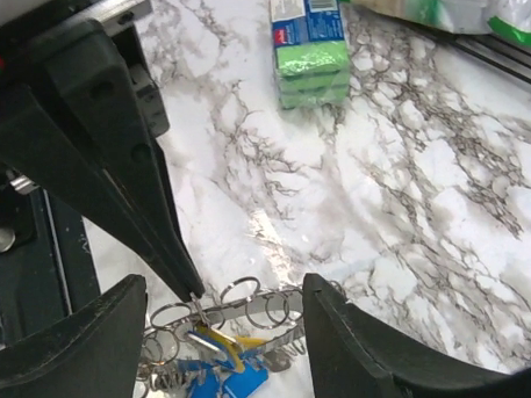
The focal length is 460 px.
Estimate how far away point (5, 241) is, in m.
0.475
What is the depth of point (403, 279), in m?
0.408
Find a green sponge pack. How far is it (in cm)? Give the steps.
Position in the image: (311, 56)
Edge pixels: (275, 50), (344, 42)
Apparent size = sqrt((344 - 275)^2 + (50 - 42)^2) = 69 px
True size ≈ 7.1 cm
Depth = focal length * true size / apparent size = 460 * 7.1 / 69 = 47.3 cm
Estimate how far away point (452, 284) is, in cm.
39.9
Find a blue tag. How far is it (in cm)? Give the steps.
Position in the image: (306, 15)
Edge pixels: (271, 19), (339, 11)
Apparent size = sqrt((339 - 271)^2 + (19 - 11)^2) = 68 px
True size ≈ 7.2 cm
Depth = focal length * true size / apparent size = 460 * 7.2 / 68 = 48.7 cm
